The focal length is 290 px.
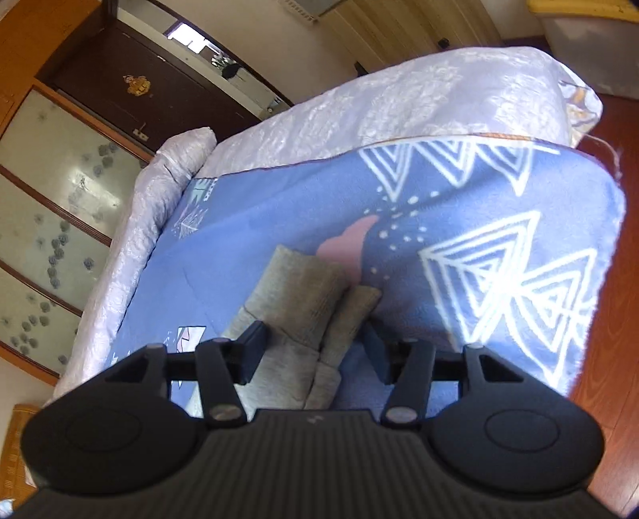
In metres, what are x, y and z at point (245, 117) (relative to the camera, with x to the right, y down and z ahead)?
(-0.681, -1.379, 2.664)

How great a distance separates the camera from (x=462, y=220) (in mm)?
151

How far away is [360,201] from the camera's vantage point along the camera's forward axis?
22.4 centimetres

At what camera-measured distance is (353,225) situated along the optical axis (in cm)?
21.5

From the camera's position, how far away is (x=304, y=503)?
0.112ft

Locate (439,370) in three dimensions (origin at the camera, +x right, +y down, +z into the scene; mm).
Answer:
(41, 37, 87)

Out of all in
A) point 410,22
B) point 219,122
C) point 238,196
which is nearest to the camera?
point 238,196

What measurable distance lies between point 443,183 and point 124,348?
84.2 centimetres

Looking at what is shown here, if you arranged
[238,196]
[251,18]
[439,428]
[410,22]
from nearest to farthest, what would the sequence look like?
1. [439,428]
2. [238,196]
3. [410,22]
4. [251,18]

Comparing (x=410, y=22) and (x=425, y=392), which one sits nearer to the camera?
(x=425, y=392)

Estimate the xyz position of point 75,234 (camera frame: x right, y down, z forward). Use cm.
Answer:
(-190.1, -18.4, 180.7)

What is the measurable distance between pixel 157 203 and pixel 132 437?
38.68 inches

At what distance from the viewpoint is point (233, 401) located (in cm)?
6.1

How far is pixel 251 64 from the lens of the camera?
1827 mm

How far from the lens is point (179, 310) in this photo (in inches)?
17.67

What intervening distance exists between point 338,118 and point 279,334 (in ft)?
0.94

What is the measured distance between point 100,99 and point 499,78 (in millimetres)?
2767

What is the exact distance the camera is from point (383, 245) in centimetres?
18.2

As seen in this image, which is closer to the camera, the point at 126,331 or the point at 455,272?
the point at 455,272

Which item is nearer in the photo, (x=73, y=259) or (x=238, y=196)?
(x=238, y=196)

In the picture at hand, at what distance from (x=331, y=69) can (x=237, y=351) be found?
1.83 meters

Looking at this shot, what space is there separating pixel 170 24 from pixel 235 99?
1.22 metres

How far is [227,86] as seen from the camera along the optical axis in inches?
100.68
